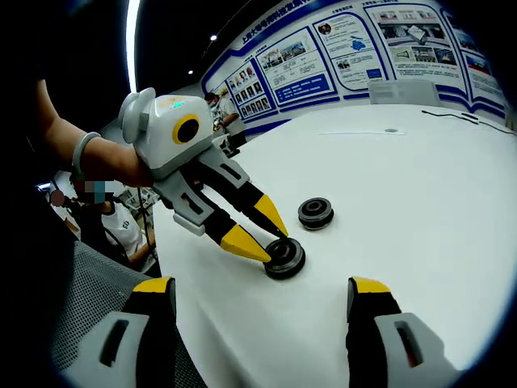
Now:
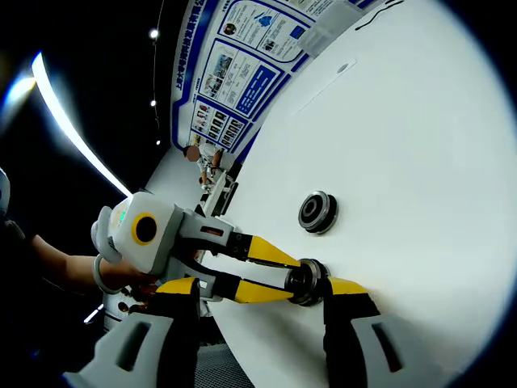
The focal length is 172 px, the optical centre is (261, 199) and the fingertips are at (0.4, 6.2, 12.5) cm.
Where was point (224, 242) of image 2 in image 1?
[238, 186]
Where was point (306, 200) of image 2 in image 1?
[313, 199]
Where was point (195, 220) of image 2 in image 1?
[219, 155]
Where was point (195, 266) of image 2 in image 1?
[196, 191]
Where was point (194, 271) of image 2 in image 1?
[194, 194]
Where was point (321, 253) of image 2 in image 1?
[304, 242]
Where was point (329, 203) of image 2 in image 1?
[330, 212]
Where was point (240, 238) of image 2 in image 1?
[251, 189]
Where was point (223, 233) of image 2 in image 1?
[240, 178]
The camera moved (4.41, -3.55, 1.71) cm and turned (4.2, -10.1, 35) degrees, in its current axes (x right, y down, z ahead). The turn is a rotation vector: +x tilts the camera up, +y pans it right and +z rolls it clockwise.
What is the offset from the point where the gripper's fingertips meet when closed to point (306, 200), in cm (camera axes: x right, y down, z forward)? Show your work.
Match in image 1: (313, 199)
Lens distortion: small
Without the rotation = (313, 199) rotated by (-4.2, 10.1, -35) degrees = (340, 170)
Parallax in x = 340 − 306 = 34 px
Pixels from centre = 340 − 261 = 79 px
Depth = (focal length × move right − pixels from centre × move ahead) / parallax = (172 × 4.41 − 79 × 1.71) / 34 = (758.52 − 135.09) / 34 = 623.43 / 34 = 18.3 cm
Right of the camera = (x − centre x) × depth / focal length = (306 − 261) × 18.3 / 172 = 4.8 cm
Down from the camera = (y − centre y) × depth / focal length = (200 − 199) × 18.3 / 172 = 0.1 cm
Offset = (right, down, depth) − fingertips = (4.8, 0.1, 18.3) − (0.4, 6.2, 12.5) = (4.4, -6.1, 5.8) cm
Between the fingers? no
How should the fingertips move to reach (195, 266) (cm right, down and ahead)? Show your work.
Match in image 1: (196, 191)
Lens distortion: too large to triangulate
Depth by eye ≈ 14.7 cm
Right of the camera ≈ -6.4 cm
Down from the camera ≈ 6.4 cm
Offset = (right, down, depth) − fingertips = (-6.4, 6.4, 14.7) − (0.4, 6.2, 12.5) = (-6.8, 0.2, 2.2) cm
Between the fingers? no
